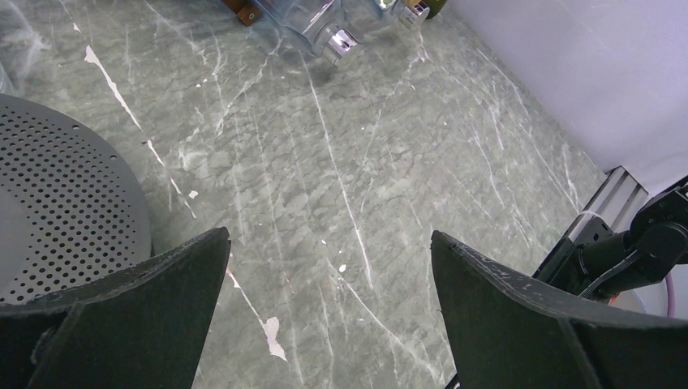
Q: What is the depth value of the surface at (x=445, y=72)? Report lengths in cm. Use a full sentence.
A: In this image, the depth of the surface at (x=445, y=72) is roughly 53.6 cm.
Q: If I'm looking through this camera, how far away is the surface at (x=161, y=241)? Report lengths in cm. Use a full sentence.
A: From the viewpoint of this photo, the surface at (x=161, y=241) is 26.6 cm away.
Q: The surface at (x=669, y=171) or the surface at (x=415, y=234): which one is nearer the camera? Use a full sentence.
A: When the surface at (x=669, y=171) and the surface at (x=415, y=234) are compared by distance to the camera, the closer is the surface at (x=415, y=234).
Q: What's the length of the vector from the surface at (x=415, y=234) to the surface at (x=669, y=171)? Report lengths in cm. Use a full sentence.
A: The real-world distance between the surface at (x=415, y=234) and the surface at (x=669, y=171) is approximately 52.2 cm.
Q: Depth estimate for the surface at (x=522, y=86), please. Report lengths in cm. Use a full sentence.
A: Relative to the camera, the surface at (x=522, y=86) sits at a depth of 61.7 cm.
